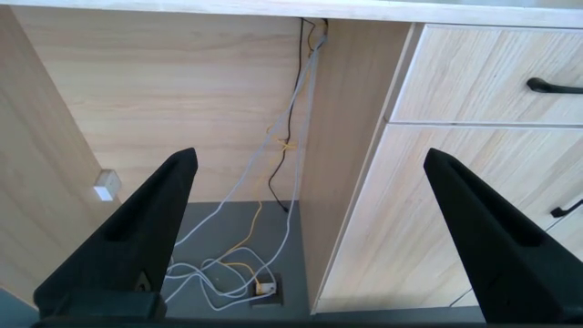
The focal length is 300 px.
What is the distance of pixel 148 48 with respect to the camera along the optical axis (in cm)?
81.4

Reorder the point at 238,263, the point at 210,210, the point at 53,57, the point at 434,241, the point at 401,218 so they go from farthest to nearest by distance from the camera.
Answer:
the point at 210,210, the point at 238,263, the point at 53,57, the point at 434,241, the point at 401,218

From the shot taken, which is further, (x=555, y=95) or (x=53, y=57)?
(x=53, y=57)

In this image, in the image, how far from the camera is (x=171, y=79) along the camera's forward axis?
2.899 feet

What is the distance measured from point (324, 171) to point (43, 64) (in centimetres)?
81.2

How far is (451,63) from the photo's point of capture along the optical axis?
0.348m

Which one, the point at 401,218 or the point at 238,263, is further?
the point at 238,263

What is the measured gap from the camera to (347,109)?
57.3 cm

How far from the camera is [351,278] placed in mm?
778

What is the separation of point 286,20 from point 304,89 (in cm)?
19.7

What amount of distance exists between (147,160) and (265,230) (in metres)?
0.510

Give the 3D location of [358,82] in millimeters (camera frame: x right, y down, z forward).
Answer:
(109, -159, 511)

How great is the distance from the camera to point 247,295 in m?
1.068

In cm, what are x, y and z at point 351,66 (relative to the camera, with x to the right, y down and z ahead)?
(10.6, -20.1, 55.5)

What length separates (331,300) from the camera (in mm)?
885

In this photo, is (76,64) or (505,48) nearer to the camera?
(505,48)

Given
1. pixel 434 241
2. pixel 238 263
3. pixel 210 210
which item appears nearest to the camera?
pixel 434 241

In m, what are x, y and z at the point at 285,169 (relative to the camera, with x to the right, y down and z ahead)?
(-0.027, -0.028, 1.175)

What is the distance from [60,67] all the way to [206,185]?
587mm

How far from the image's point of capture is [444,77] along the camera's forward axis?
362 mm

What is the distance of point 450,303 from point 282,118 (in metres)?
0.770

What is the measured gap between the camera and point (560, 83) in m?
0.379

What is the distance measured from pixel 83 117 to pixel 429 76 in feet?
3.325
